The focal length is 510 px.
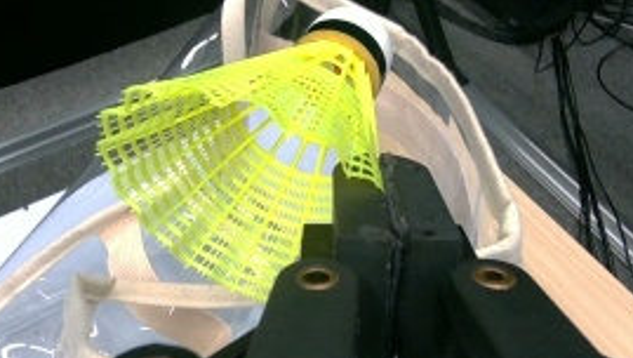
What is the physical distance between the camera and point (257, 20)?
253mm

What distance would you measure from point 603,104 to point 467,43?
42.0 cm

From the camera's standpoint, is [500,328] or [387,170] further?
[387,170]

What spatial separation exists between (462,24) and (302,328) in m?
1.630

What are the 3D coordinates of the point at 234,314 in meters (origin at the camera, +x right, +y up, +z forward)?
(-0.041, -0.067, 0.257)

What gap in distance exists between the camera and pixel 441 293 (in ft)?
0.260

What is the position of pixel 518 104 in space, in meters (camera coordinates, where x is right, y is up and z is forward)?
(0.556, 0.204, 1.379)

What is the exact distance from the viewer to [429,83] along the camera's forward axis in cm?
21.3

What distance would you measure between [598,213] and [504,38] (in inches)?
24.04

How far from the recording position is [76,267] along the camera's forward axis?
0.876 feet

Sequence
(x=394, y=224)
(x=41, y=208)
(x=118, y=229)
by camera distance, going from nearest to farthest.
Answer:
(x=394, y=224) < (x=118, y=229) < (x=41, y=208)

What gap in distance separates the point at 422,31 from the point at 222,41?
1.398 m

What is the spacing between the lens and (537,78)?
56.62 inches

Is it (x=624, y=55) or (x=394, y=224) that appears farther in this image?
(x=624, y=55)

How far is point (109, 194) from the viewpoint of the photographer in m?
0.270

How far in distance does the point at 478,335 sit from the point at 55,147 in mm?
1329

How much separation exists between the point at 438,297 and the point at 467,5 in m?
1.673

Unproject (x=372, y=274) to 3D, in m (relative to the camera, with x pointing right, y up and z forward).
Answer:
(0.009, -0.015, 0.080)

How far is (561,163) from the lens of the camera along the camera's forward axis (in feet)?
4.159

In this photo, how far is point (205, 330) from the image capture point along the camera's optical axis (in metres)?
0.251

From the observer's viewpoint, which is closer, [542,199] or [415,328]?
[415,328]

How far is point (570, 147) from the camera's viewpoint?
1.296m

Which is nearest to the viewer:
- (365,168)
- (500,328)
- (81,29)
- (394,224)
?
(500,328)
